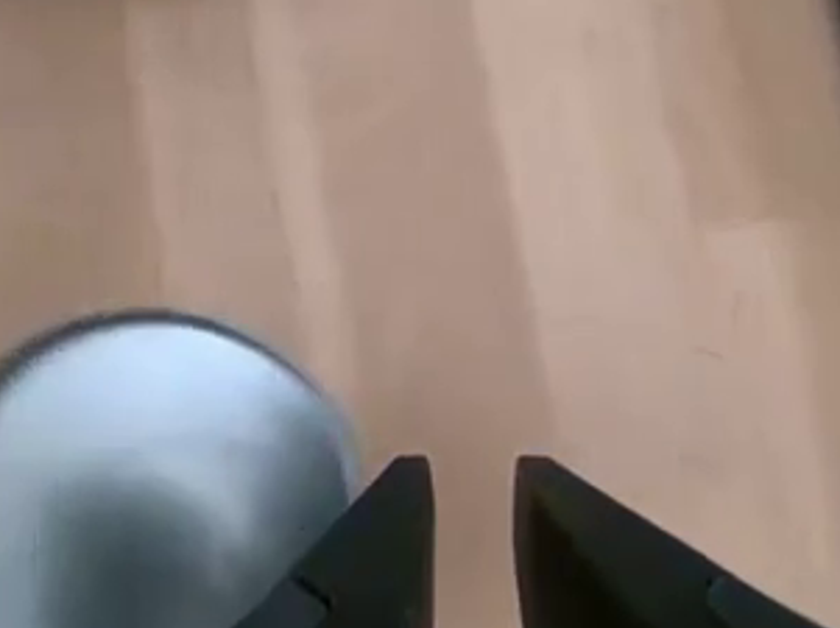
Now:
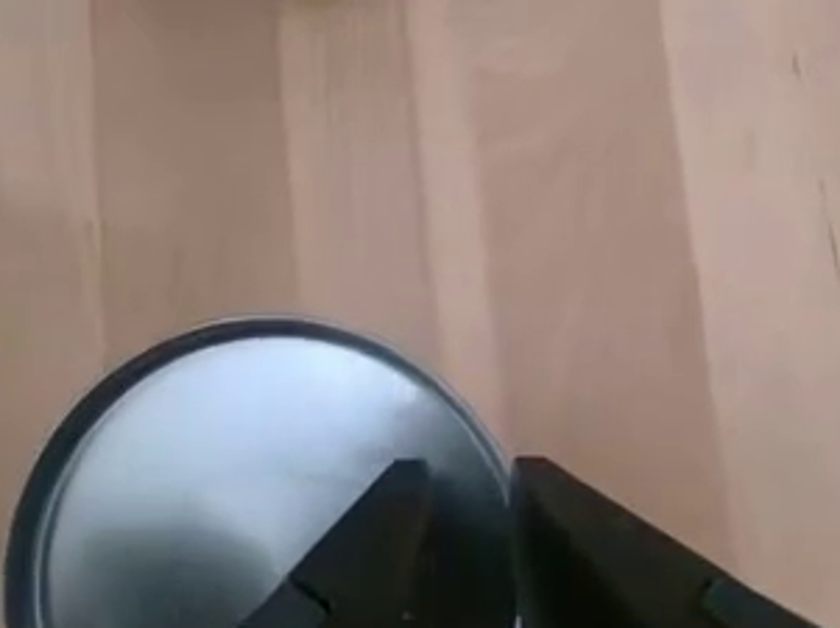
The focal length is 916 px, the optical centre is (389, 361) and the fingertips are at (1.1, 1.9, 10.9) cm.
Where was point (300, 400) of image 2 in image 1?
[173, 383]
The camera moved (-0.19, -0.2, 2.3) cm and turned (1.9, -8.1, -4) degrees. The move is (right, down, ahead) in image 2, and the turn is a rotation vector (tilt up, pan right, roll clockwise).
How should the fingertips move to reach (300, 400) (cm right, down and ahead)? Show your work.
Match in image 1: (173, 383)
Lens distortion: small
With the camera's turn undone = (173, 383) rotated by (-1.9, 8.1, 4) degrees = (304, 402)
Disparity in x = 304 − 300 = 4 px, too small to triangulate
Estimated depth ≈ 11.8 cm
Right of the camera = (x − centre x) × depth / focal length = (300 − 389) × 11.8 / 916 = -1.1 cm
Down from the camera = (y − centre y) × depth / focal length = (400 − 361) × 11.8 / 916 = 0.5 cm
Offset = (right, down, depth) − fingertips = (-1.1, 0.5, 11.8) − (1.1, 1.9, 10.9) = (-2.2, -1.4, 0.9) cm
Between the fingers? maybe
